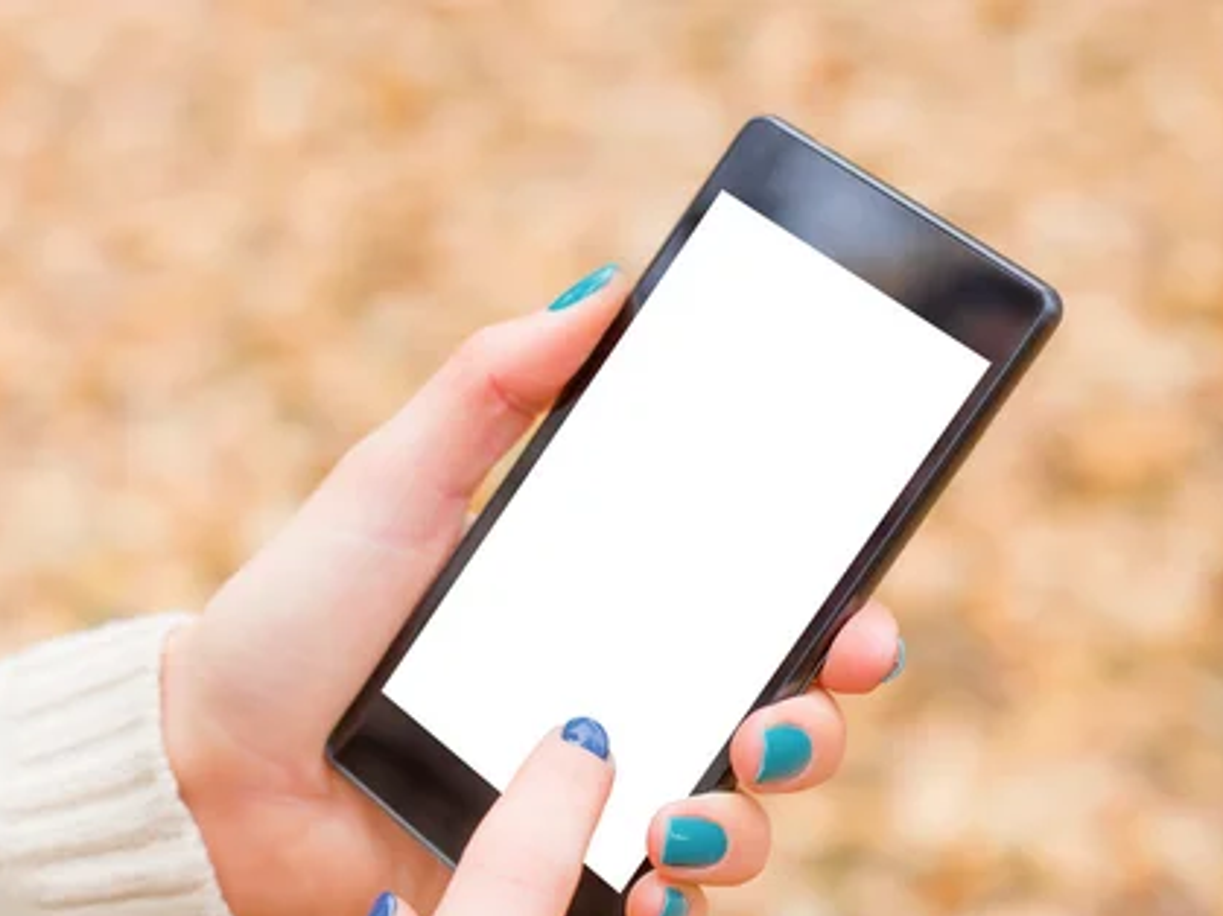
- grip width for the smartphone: 6.4 centimetres.
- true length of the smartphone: 14.4 centimetres.
